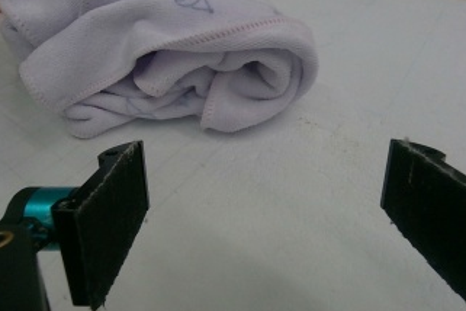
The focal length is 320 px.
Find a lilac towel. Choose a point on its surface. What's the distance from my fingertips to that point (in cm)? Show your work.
Where the fingertips would meet: at (256, 164), depth ≈ 11.2 cm
Lilac towel: at (147, 45), depth ≈ 17.2 cm
Ahead = object depth - fingertip depth = 17.2 - 11.2 = 6.0 cm
Right of the fingertips ≈ -5.5 cm
Down from the fingertips ≈ -6.1 cm
Distance = √(ahead² + right² + down²) = √(6.0² + (-5.5)² + (-6.1)²) = 10.2 cm
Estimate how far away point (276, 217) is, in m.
0.165
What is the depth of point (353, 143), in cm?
20.0
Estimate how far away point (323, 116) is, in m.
0.219
